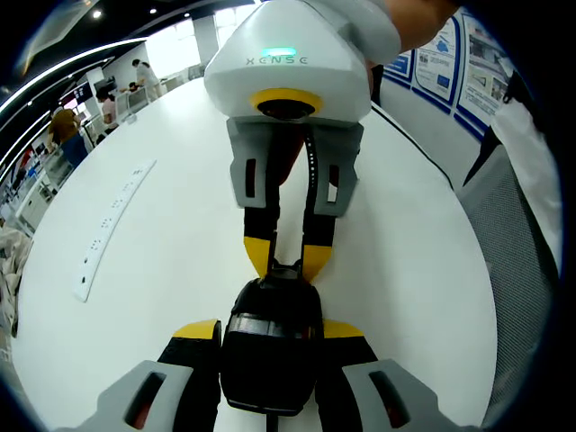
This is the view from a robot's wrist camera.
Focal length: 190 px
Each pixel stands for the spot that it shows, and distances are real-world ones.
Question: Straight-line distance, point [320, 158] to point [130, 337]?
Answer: It's about 23.7 centimetres.

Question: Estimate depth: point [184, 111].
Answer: Close to 51.0 centimetres.

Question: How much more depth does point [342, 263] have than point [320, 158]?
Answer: The gap is 6.1 centimetres.

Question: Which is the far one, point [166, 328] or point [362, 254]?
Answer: That would be point [362, 254].

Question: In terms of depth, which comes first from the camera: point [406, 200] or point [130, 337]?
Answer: Pretty sure it's point [130, 337].

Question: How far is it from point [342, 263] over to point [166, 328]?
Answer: Straight line: 18.1 centimetres.

